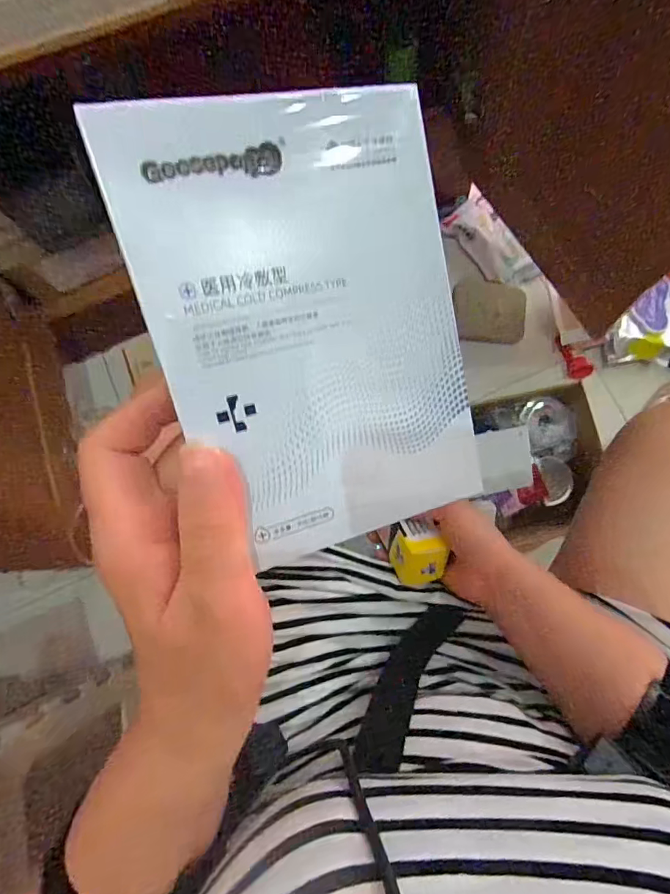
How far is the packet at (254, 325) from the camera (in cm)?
18.1
